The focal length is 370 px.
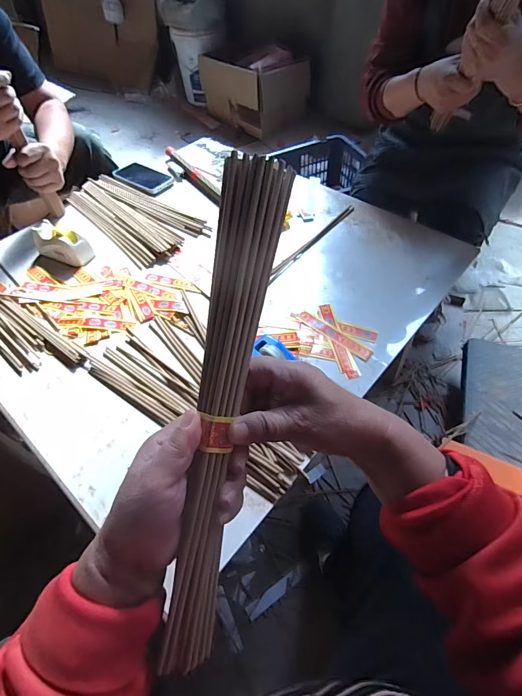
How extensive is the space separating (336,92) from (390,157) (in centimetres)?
121.0

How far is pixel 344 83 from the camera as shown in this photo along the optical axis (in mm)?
1800

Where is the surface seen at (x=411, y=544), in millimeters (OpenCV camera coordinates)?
(109, 142, 270)

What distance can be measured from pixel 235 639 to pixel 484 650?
62.6cm

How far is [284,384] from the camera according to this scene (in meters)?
0.266

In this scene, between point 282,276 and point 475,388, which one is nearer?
point 282,276

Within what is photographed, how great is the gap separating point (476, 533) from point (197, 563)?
0.193 meters

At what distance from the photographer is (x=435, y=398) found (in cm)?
100.9

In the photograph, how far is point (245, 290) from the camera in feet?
0.820

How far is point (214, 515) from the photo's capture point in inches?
10.11

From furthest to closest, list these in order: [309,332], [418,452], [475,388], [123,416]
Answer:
[475,388]
[309,332]
[123,416]
[418,452]

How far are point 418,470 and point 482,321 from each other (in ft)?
3.495

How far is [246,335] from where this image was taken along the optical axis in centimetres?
25.6

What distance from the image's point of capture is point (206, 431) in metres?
0.253

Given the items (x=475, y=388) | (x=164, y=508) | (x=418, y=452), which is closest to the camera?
(x=164, y=508)

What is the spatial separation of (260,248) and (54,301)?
22.19 inches

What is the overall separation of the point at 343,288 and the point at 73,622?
1.925 ft

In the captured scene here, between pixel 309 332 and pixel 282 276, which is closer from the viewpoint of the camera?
pixel 309 332

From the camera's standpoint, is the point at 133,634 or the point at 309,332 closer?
the point at 133,634

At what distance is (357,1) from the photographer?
1.585m

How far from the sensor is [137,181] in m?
0.894

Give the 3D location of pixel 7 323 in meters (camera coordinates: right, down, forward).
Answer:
(-0.436, -0.042, 0.640)

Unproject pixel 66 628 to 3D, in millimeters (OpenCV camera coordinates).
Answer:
(-121, 175, 231)
